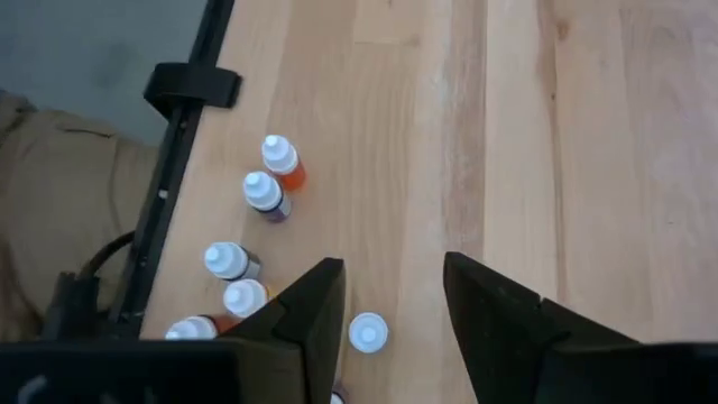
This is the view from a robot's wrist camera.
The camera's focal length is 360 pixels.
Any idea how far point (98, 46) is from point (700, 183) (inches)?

60.0

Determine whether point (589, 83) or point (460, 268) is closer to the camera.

point (460, 268)

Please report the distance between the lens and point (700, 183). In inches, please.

8.6

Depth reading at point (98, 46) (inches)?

46.4

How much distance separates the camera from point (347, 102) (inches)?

9.3

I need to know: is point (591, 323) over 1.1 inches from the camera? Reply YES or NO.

YES

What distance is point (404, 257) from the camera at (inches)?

8.1

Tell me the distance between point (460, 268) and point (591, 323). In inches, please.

1.3

